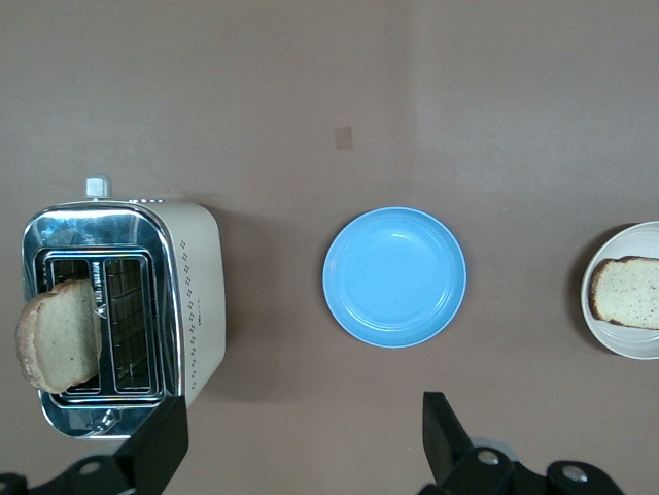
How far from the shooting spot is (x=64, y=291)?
38.5 centimetres

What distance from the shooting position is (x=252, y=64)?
53.6 cm

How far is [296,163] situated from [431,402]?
0.46 meters

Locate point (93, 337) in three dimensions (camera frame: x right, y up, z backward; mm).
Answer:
(-251, -90, -415)

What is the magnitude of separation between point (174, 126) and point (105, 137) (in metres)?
0.10

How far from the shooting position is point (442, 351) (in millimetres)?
588

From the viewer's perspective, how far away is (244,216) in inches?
22.19

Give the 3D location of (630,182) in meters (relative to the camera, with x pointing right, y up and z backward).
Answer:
(0.417, 0.098, -0.554)

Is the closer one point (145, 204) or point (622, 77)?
point (145, 204)

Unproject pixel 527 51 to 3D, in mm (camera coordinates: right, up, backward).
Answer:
(262, 270, -532)

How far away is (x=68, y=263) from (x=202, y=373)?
7.36 inches

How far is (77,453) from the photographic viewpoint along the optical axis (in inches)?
24.14

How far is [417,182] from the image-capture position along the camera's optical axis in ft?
1.82

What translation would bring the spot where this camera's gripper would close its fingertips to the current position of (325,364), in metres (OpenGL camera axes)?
(0.000, -0.105, -0.428)

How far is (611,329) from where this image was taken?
1.869 ft

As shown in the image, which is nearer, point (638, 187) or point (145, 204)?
point (145, 204)

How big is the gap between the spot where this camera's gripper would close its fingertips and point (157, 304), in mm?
286

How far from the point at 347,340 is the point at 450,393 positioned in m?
0.18

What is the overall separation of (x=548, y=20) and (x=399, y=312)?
442 mm

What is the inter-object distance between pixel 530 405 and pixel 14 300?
2.568 feet

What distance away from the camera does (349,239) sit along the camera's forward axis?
552 mm

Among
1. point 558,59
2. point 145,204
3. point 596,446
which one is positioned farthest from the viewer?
point 596,446

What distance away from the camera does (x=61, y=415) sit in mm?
410

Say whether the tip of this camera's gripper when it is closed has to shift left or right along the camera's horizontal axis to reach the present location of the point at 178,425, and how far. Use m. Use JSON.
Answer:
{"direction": "left", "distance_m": 0.045}

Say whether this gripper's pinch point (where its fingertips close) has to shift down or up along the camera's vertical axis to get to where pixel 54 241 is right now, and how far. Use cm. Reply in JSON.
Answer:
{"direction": "up", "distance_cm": 7.2}

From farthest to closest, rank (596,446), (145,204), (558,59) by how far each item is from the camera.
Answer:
1. (596,446)
2. (558,59)
3. (145,204)

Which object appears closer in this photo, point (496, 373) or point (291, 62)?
point (291, 62)
